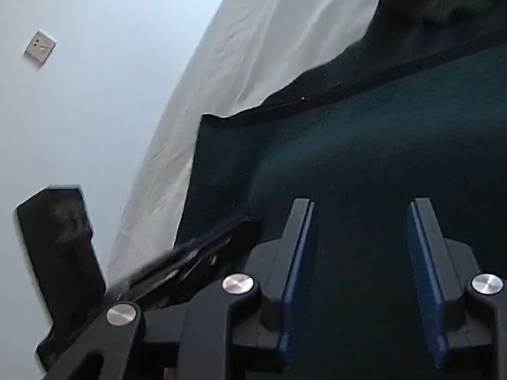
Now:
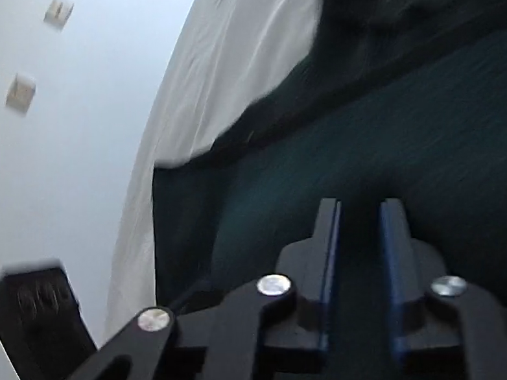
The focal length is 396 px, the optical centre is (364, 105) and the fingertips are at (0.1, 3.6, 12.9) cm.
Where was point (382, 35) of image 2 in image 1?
[429, 27]
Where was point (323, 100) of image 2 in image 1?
[378, 71]
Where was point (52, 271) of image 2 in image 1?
[77, 194]
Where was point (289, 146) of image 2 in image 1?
[339, 108]
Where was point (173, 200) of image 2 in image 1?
[216, 145]
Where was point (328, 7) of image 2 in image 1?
[385, 1]
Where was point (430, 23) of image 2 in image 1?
[468, 23]
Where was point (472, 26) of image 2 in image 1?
[498, 29]
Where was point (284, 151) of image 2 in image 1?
[333, 112]
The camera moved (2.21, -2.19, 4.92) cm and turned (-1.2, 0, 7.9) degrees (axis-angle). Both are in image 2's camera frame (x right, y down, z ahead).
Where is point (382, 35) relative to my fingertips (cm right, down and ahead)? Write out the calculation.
Same point in image 1: (429, 27)
Lens distortion: small
Corrected for the turn = (429, 27) rotated by (1.2, 0, -7.9) degrees = (417, 10)
Parallax in x = 417 − 382 = 35 px
Pixels from centre = 417 − 364 = 53 px
Depth = (focal length × move right − pixels from centre × move ahead) ÷ parallax = (396 × 2.21 − 53 × 4.92) ÷ 35 = (875.16 − 260.76) ÷ 35 = 614.4 ÷ 35 = 17.6 cm
Right of the camera = (x − centre x) × depth ÷ focal length = (382 − 364) × 17.6 ÷ 396 = 0.8 cm
Down from the camera = (y − centre y) × depth ÷ focal length = (35 − 105) × 17.6 ÷ 396 = -3.1 cm
Offset = (right, down, depth) − fingertips = (0.8, -3.1, 17.6) − (0.1, 3.6, 12.9) = (0.7, -6.7, 4.7) cm
Would the fingertips close on that exact spot? no
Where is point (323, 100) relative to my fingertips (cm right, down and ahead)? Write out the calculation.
Same point in image 1: (378, 71)
Lens distortion: small
Corrected for the turn = (378, 71) rotated by (1.2, 0, -7.9) degrees = (373, 61)
Parallax in x = 373 − 323 = 50 px
Pixels from centre = 373 − 364 = 9 px
Depth = (focal length × move right − pixels from centre × move ahead) ÷ parallax = (396 × 2.21 − 9 × 4.92) ÷ 50 = (875.16 − 44.28) ÷ 50 = 830.88 ÷ 50 = 16.6 cm
Right of the camera = (x − centre x) × depth ÷ focal length = (323 − 364) × 16.6 ÷ 396 = -1.7 cm
Down from the camera = (y − centre y) × depth ÷ focal length = (100 − 105) × 16.6 ÷ 396 = -0.2 cm
Offset = (right, down, depth) − fingertips = (-1.7, -0.2, 16.6) − (0.1, 3.6, 12.9) = (-1.8, -3.8, 3.7) cm
Would the fingertips close on that exact spot? no
